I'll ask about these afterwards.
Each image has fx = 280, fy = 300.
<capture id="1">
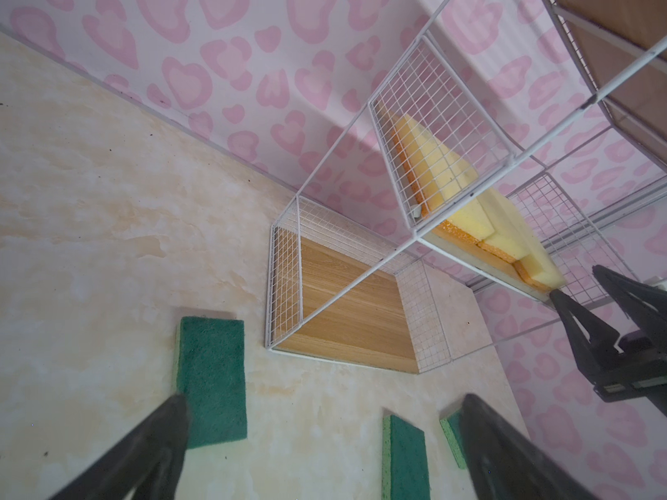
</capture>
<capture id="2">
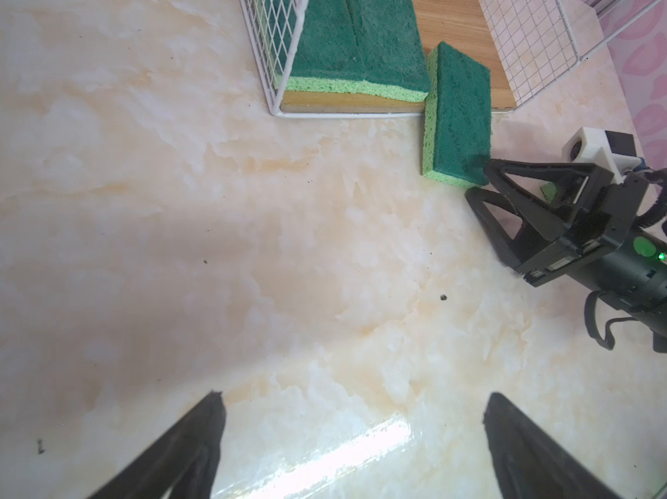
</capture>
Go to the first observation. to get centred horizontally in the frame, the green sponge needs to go right.
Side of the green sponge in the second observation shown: right.
